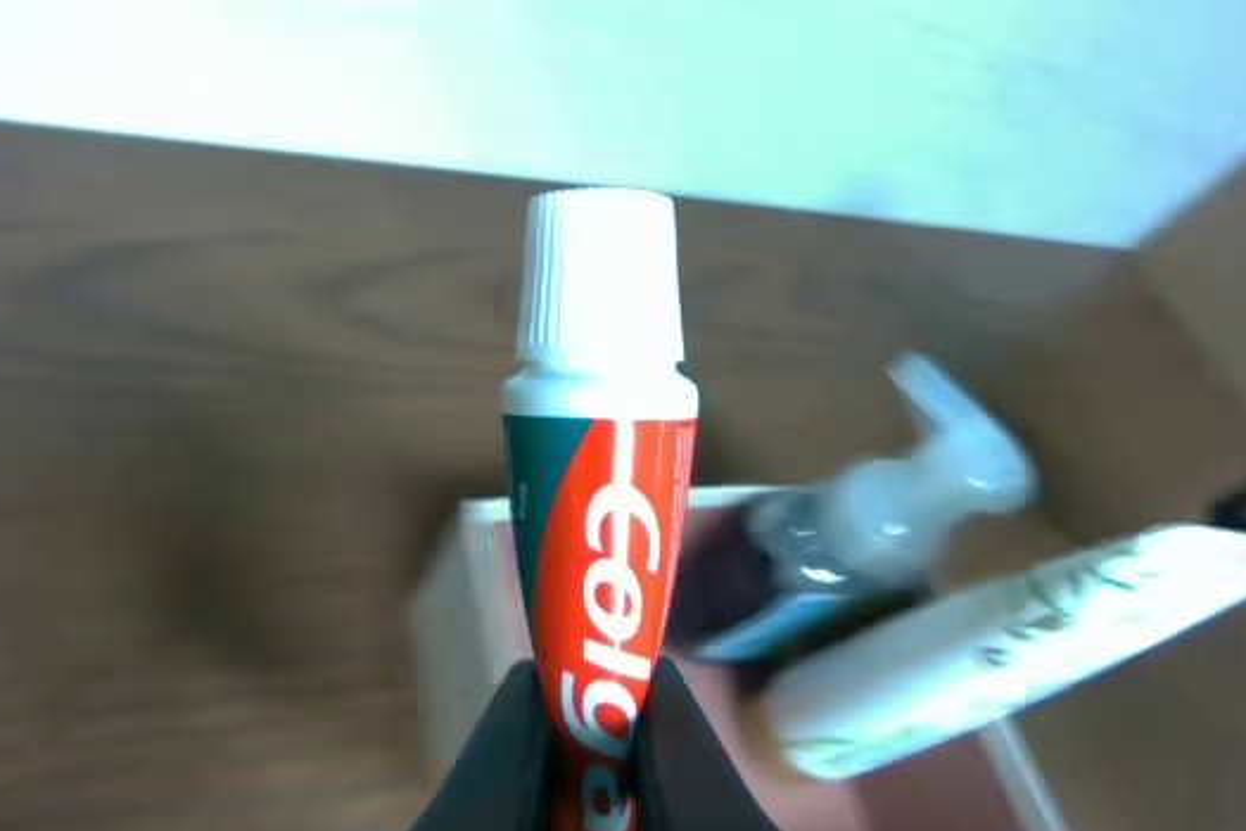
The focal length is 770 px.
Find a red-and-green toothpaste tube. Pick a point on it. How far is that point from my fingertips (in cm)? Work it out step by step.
Where the fingertips would meet: at (568, 702), depth ≈ 9.5 cm
Red-and-green toothpaste tube: at (599, 402), depth ≈ 7.3 cm
Ahead = object depth - fingertip depth = 7.3 - 9.5 = -2.2 cm
Right of the fingertips ≈ 0.3 cm
Down from the fingertips ≈ -3.6 cm
Distance = √(ahead² + right² + down²) = √((-2.2)² + 0.3² + (-3.6)²) = 4.2 cm
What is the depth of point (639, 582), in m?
0.077
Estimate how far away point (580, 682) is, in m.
0.077
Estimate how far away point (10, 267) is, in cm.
32.6
